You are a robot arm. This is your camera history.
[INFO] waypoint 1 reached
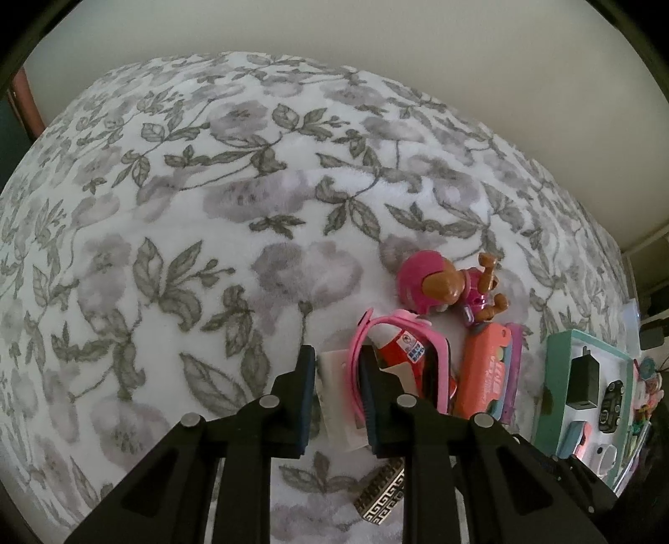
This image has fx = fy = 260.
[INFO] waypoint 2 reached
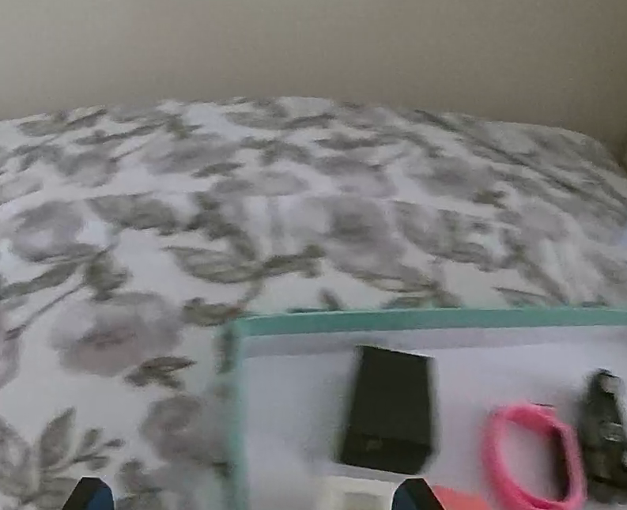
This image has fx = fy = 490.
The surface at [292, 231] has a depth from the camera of 12.6 in.
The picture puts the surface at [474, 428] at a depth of 9.0 in.
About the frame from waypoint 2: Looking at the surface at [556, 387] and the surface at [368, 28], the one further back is the surface at [368, 28].
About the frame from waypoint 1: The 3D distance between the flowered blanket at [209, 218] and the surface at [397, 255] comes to 5.3 in.
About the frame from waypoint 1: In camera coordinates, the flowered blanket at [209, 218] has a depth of 6.2 in.
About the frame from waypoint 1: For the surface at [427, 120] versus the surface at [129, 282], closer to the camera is the surface at [129, 282].
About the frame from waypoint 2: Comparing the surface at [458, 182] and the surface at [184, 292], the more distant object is the surface at [458, 182].
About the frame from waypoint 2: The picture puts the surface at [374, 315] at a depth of 9.4 in.
